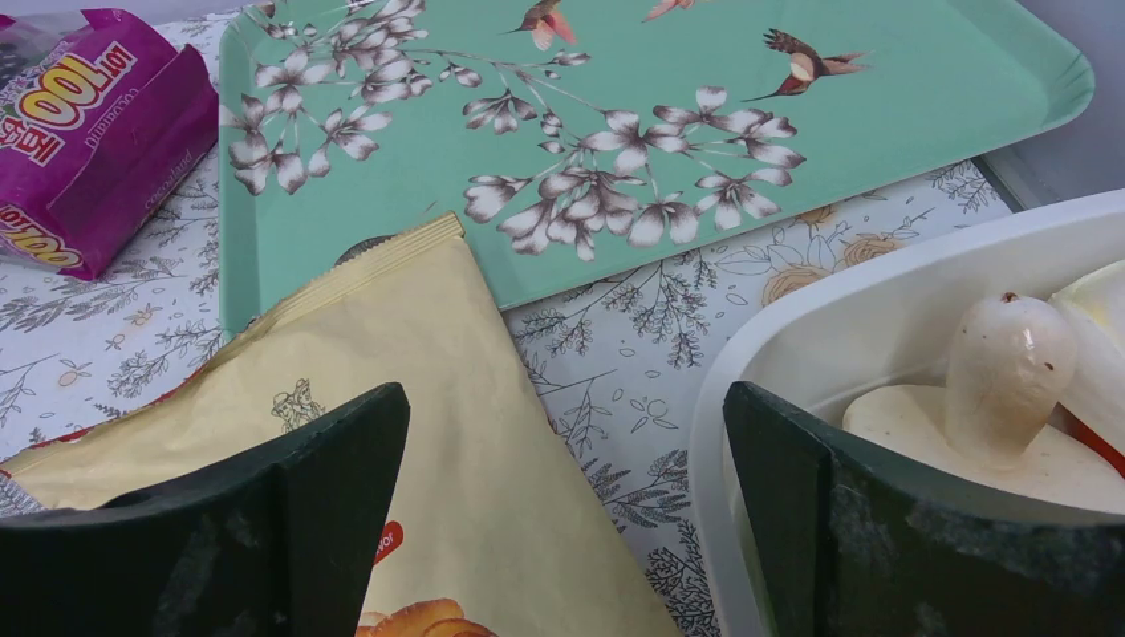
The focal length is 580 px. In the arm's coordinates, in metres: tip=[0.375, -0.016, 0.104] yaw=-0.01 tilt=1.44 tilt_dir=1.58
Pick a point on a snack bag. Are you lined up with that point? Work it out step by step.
Snack bag: pixel (106, 98)
Spot straight below the gripper: (587, 471)
Error right in the image ≈ -0.236 m
Error up in the image ≈ 0.186 m
Image right, in the arm's axes = (cos(yaw), sin(yaw)) = (cos(-0.01), sin(-0.01)) = (1.000, -0.010)
Image up, in the arm's axes = (-sin(yaw), cos(yaw)) = (0.010, 1.000)
Move = error right * image right + error up * image up = -0.236 * (1.000, -0.010) + 0.186 * (0.010, 1.000) = (-0.234, 0.188) m
Goal = tip + move = (0.375, -0.016) + (-0.234, 0.188) = (0.141, 0.172) m
Length of the move = sqrt((-0.234)^2 + 0.188^2) = 0.300 m
Lined up (within 0.02 m)? 0.300 >= 0.02, so no
